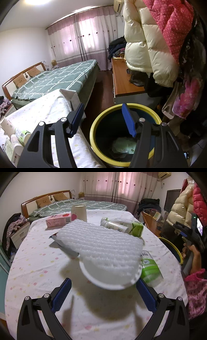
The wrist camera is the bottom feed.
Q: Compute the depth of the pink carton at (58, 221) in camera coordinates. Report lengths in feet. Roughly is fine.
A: 1
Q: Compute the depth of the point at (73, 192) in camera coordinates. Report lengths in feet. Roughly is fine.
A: 7
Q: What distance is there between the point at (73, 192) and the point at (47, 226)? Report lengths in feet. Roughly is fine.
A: 11
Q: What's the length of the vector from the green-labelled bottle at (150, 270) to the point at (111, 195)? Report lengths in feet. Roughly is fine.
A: 11
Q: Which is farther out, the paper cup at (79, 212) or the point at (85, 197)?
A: point at (85, 197)
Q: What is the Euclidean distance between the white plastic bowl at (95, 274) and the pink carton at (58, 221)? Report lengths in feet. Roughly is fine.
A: 1
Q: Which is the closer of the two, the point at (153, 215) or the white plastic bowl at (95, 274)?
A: white plastic bowl at (95, 274)
